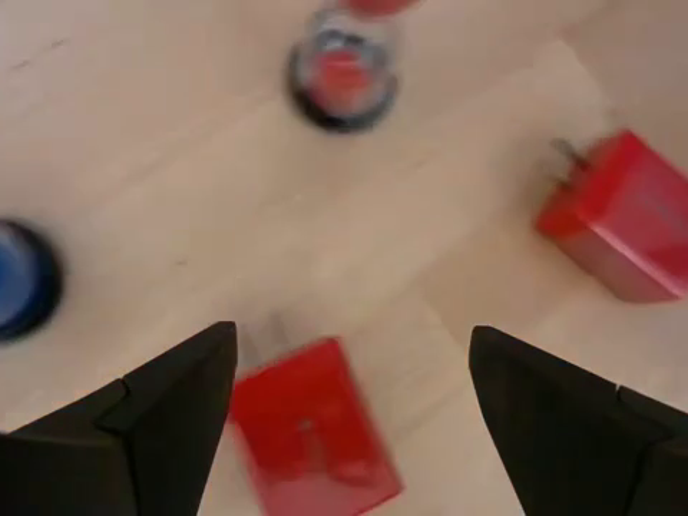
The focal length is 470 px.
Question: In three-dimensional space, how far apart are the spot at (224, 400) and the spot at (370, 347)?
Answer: Close to 95 mm.

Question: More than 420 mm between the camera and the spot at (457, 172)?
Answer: no

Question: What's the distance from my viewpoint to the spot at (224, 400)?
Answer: Maybe 94 mm.

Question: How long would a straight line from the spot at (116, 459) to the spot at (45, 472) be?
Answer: About 13 mm apart.

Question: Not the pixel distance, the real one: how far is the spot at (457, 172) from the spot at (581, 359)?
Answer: They're about 93 mm apart.

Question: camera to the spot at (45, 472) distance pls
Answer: It's 40 mm away.

